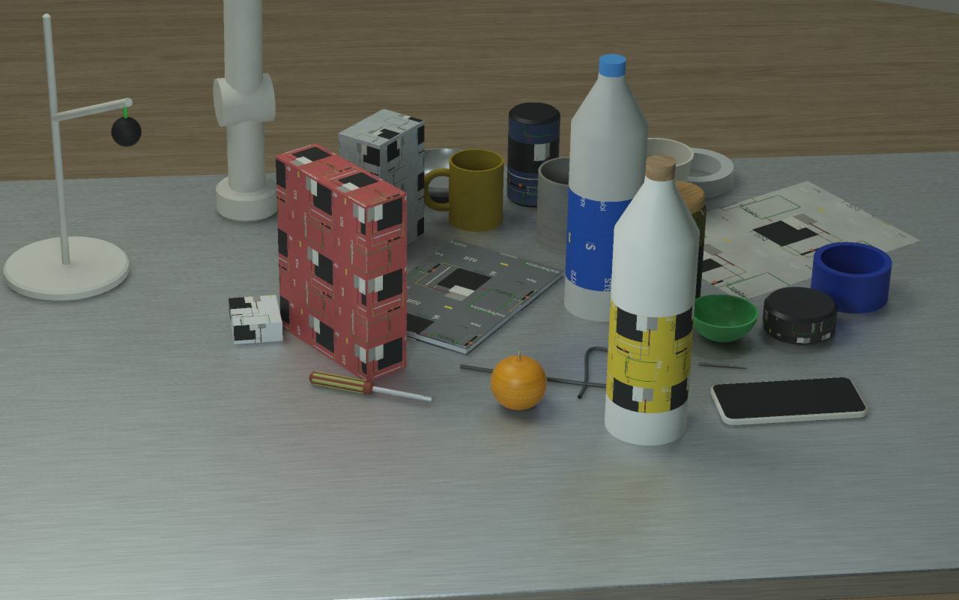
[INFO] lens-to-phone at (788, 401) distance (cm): 244
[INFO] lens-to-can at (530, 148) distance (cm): 284
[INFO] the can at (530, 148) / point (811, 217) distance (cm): 37
